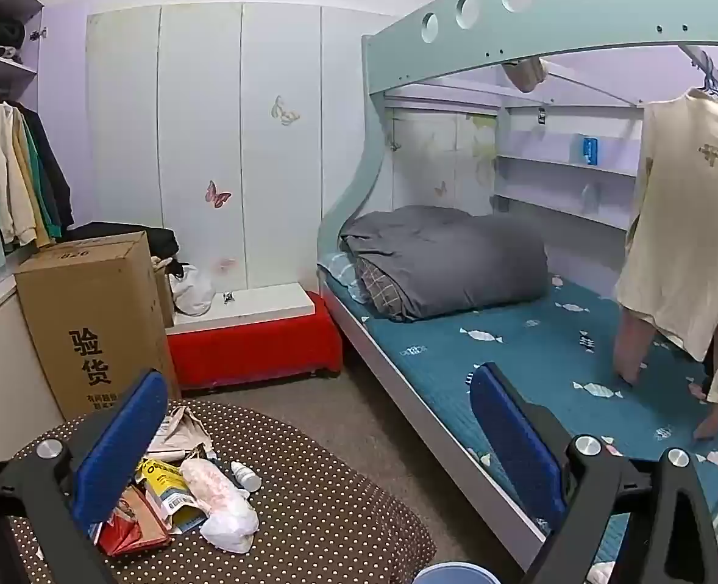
Query: Does the gap between the lens and the spot at (17, 147) exceed 0.4 m? Reply YES or NO.
Result: YES
Query: Estimate, in the real 3D scene, the distance from the spot at (76, 297) to the spot at (17, 147).
Result: approximately 0.64 m
Query: Distance from camera to the spot at (76, 297): does it exceed 2 m? Reply YES or NO.
Result: NO
Query: Please tell me the depth of the spot at (198, 301) as seen from the camera.
Result: approximately 1.59 m
Query: Please tell me the depth of the spot at (133, 318) as seen from the camera.
Result: approximately 1.04 m
Query: Please give distance of the spot at (133, 318) from the spot at (168, 19).
Result: approximately 1.40 m
Query: Let me know the depth of the spot at (275, 414).
Result: approximately 1.57 m
